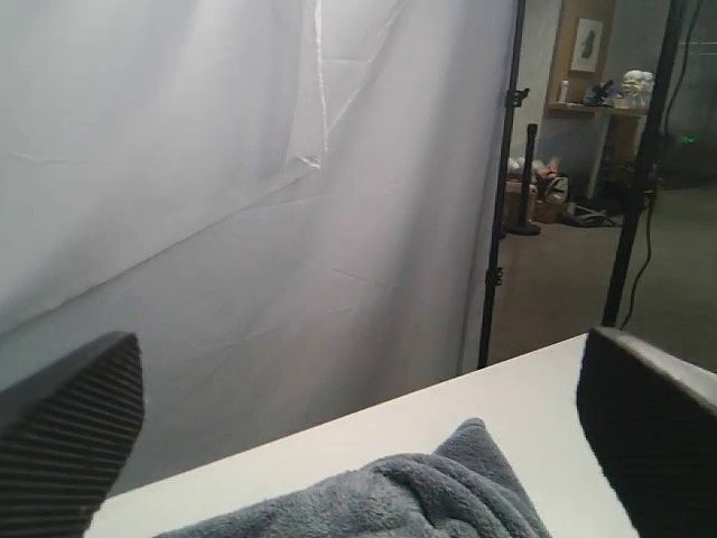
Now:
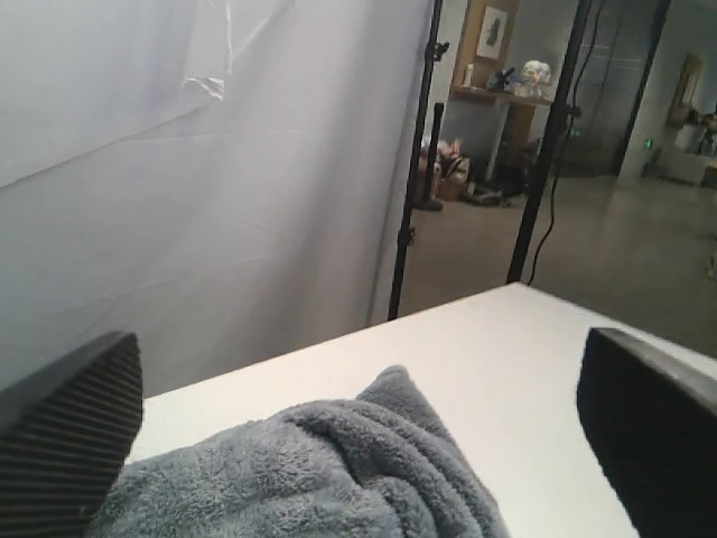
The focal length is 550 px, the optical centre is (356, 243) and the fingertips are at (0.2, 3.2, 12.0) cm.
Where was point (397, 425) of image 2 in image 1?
[465, 477]
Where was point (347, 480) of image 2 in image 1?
[422, 521]
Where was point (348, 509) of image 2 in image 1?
out of view
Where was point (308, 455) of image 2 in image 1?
[391, 500]
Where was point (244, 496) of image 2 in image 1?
[344, 530]
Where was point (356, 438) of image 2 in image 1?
[429, 488]
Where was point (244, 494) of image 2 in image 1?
[344, 528]
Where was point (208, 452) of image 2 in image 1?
[318, 495]
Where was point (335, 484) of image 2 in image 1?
[412, 524]
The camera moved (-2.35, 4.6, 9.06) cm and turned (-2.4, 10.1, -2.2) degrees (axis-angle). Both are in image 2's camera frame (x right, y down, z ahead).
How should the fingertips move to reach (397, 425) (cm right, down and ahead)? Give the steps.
Match in image 1: (465, 477)
Lens distortion: small
With the camera's turn undone = (465, 477) rotated by (2.4, -10.1, 2.2) degrees = (357, 448)
Parallax in x = 357 - 397 = -40 px
Pixels from centre = 357 - 356 = 1 px
Depth = (focal length × move right - pixels from centre × move ahead) / parallax = (550 × (-2.35) - 1 × 9.06) / (-40) = (-1292.5 - 9.06) / (-40) = -1301.56 / (-40) = 32.5 cm
Right of the camera = (x - centre x) × depth / focal length = (397 - 356) × 32.5 / 550 = 2.4 cm
Down from the camera = (y - centre y) × depth / focal length = (425 - 243) × 32.5 / 550 = 10.8 cm
From the fingertips = (right, down, depth) - fingertips = (2.4, 10.8, 32.5) - (0.2, 3.2, 12.0) = (2.2, 7.6, 20.5) cm
Would the fingertips close on that exact spot? no
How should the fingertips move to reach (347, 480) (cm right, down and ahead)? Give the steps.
Match in image 1: (422, 521)
Lens distortion: small
With the camera's turn undone = (422, 521) rotated by (2.4, -10.1, 2.2) degrees = (314, 492)
Parallax in x = 314 - 347 = -33 px
Pixels from centre = 314 - 356 = -42 px
Depth = (focal length × move right - pixels from centre × move ahead) / parallax = (550 × (-2.35) - (-42) × 9.06) / (-33) = (-1292.5 - (-380.52)) / (-33) = -911.98 / (-33) = 27.6 cm
Right of the camera ≈ -0.4 cm
Down from the camera ≈ 11.7 cm
From the fingertips = (right, down, depth) - fingertips = (-0.4, 11.7, 27.6) - (0.2, 3.2, 12.0) = (-0.6, 8.5, 15.6) cm
Would the fingertips close on that exact spot? no
